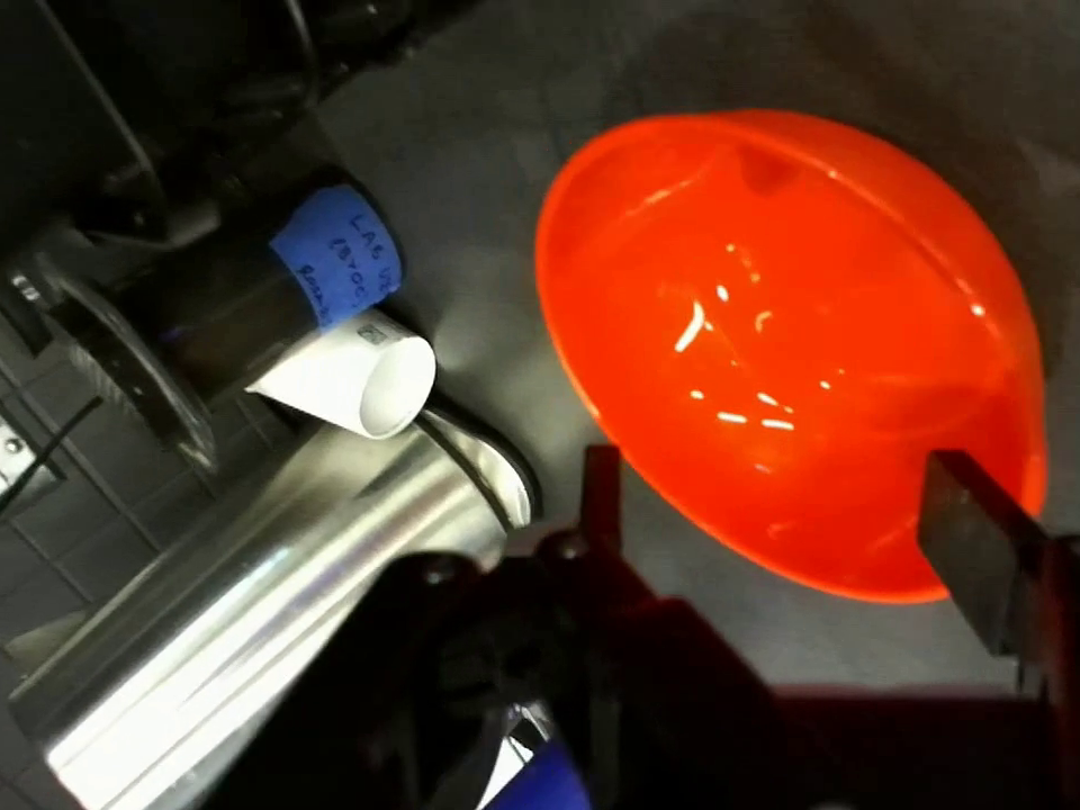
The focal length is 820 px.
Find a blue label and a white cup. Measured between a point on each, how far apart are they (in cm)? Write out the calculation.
Blue label: at (338, 255), depth ≈ 35.2 cm
White cup: at (354, 377), depth ≈ 39.4 cm
Difference across the image ≈ 5.1 cm
Depth difference = 39.4 - 35.2 = 4.2 cm
Total distance = sqrt(difference across the image^2 + depth difference^2) = sqrt(5.1^2 + 4.2^2) = 6.6 cm
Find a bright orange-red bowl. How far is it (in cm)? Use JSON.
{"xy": [749, 315], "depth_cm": 24.5}
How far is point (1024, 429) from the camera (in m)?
0.16
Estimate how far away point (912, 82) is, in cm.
17.8
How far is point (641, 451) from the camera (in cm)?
25.8
